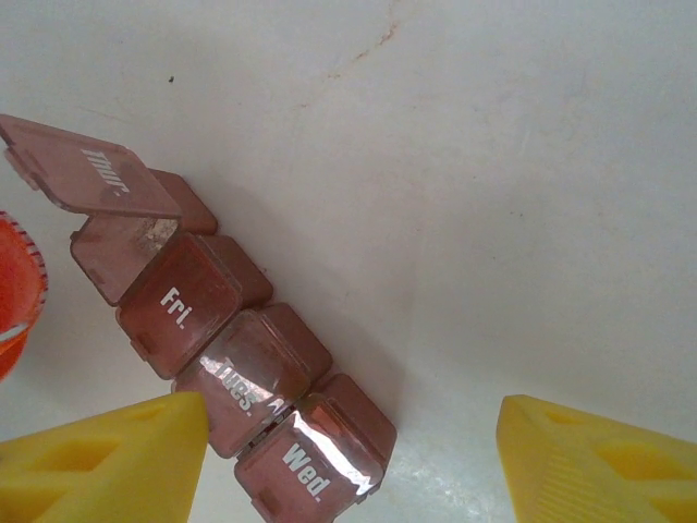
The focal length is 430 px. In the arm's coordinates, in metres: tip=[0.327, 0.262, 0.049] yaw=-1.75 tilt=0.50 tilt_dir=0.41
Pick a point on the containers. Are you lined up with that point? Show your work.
Containers: pixel (241, 361)
Going straight down, the gripper lands at: (385, 369)
Error right in the picture ≈ -0.035 m
Error up in the picture ≈ 0.006 m
Picture right, in the arm's axes = (cos(yaw), sin(yaw)) = (cos(-1.75), sin(-1.75)) = (-0.178, -0.984)
Picture up, in the arm's axes = (-sin(yaw), cos(yaw)) = (0.984, -0.178)
Move = error right × picture right + error up × picture up = -0.035 × (-0.178, -0.984) + 0.006 × (0.984, -0.178) = (0.012, 0.033) m
New position = tip + move = (0.327, 0.262) + (0.012, 0.033) = (0.339, 0.295) m
Length of the move = √(0.012² + 0.033²) = 0.035 m
Lined up (within 0.02 m)? 0.035 ≥ 0.02, so no
